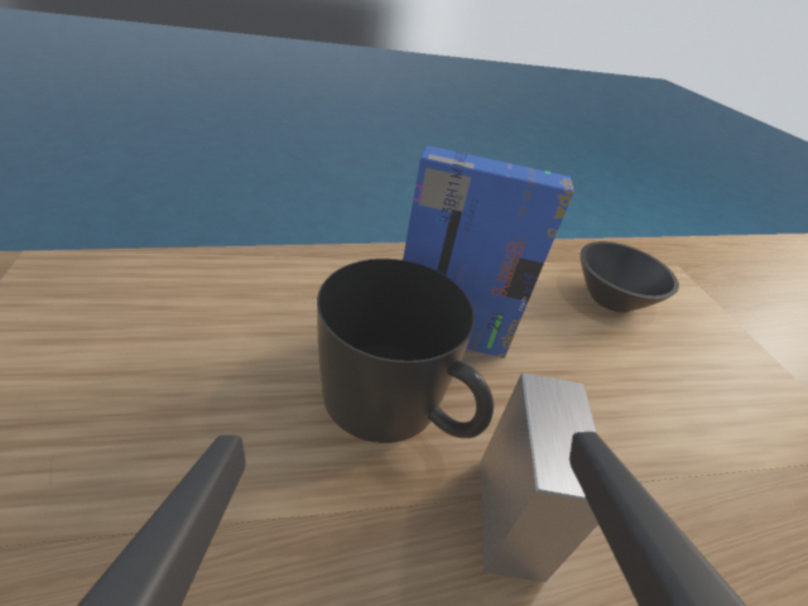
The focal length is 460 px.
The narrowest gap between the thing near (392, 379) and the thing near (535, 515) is 0.5 cm.
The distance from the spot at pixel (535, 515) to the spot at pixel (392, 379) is 9.3 cm.
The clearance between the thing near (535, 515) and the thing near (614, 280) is 18.8 cm.
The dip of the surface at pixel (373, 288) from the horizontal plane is 87 deg.
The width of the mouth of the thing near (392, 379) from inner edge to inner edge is 9.0 cm.
